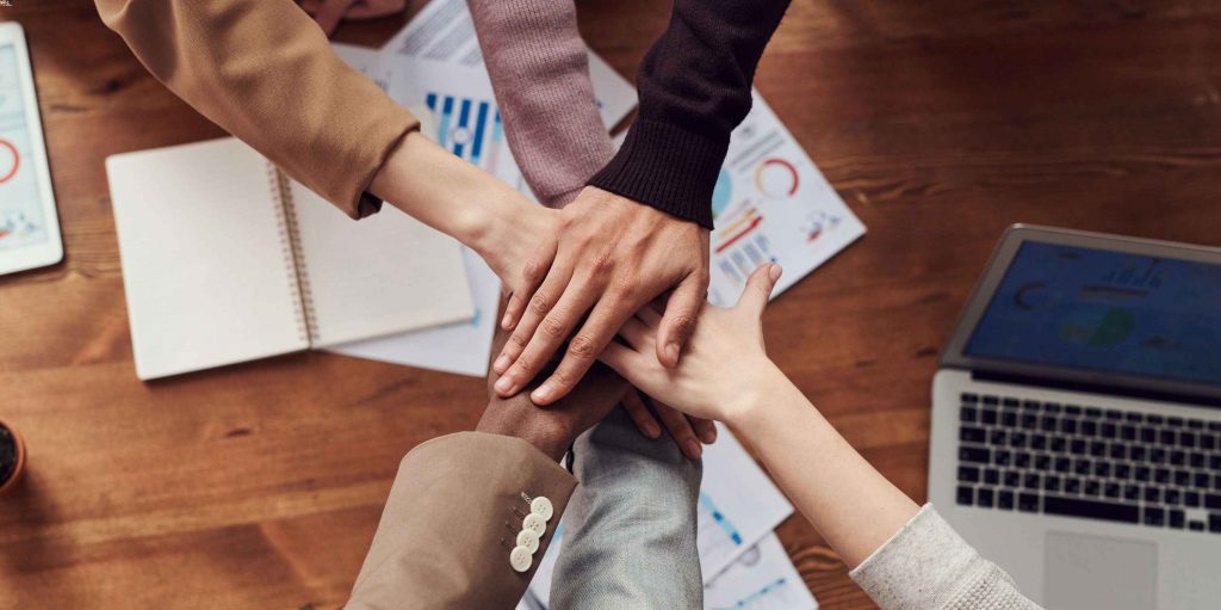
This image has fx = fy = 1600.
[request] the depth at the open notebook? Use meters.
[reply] 1.63 metres.
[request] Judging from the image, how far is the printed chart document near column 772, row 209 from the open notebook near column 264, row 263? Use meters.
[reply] 0.53 metres.
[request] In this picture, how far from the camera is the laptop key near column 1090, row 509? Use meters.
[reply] 1.57 metres.
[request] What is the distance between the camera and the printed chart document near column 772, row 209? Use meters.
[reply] 1.69 metres.
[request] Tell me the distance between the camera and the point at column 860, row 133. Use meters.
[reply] 1.70 metres.
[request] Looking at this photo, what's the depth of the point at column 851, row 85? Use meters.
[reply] 1.71 metres.
